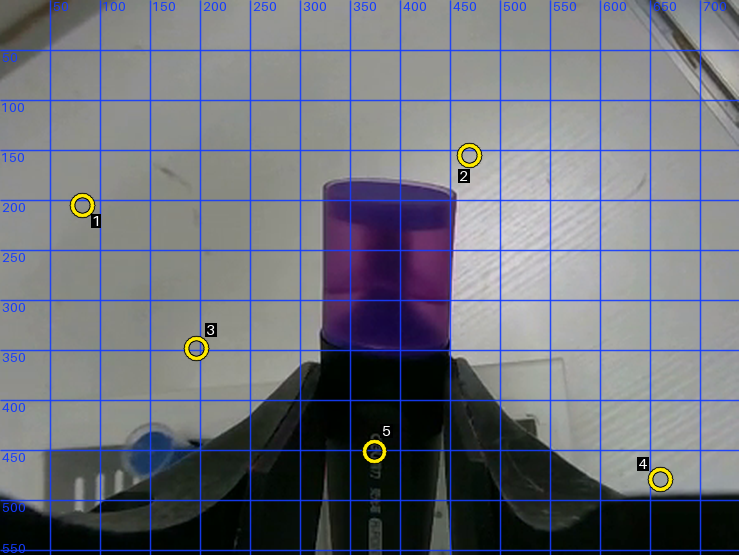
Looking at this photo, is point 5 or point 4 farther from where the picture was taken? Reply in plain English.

Of point 5 and point 4, the one with the larger depth is point 4.

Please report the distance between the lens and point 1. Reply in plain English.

Along the camera's viewing axis, point 1 is 38.9 centimeters out.

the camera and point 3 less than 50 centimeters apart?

Yes

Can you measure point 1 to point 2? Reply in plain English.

The distance from point 1 to point 2 is 22.4 centimeters.

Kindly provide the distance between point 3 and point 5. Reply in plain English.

The actual distance between point 3 and point 5 is close to 24.0 centimeters.

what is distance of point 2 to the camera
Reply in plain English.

Measured from the camera, point 2 is 34.6 centimeters away.

